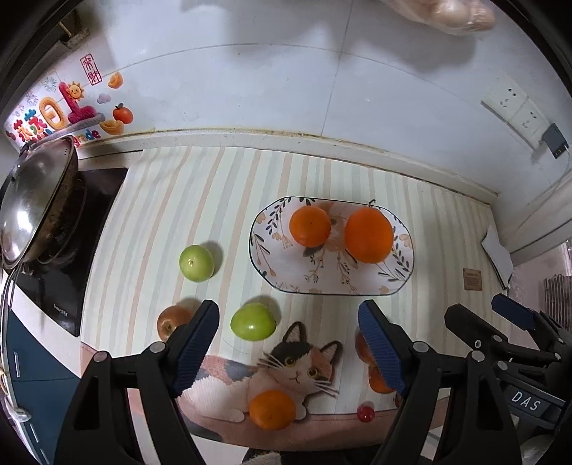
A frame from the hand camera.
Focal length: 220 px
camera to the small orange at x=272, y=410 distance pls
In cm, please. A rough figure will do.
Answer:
The small orange at x=272, y=410 sits 23 centimeters from the camera.
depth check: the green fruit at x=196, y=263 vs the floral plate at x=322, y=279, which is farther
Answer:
Seen from the camera, of the green fruit at x=196, y=263 and the floral plate at x=322, y=279 the further one is the floral plate.
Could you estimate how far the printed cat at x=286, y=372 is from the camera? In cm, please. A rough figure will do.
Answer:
In camera coordinates, the printed cat at x=286, y=372 has a depth of 29 centimeters.
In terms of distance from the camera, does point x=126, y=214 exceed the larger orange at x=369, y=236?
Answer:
Yep.
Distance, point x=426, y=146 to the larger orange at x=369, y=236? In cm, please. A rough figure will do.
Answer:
The direct distance between point x=426, y=146 and the larger orange at x=369, y=236 works out to 27 centimeters.
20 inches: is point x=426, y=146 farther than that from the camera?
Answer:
Nope.
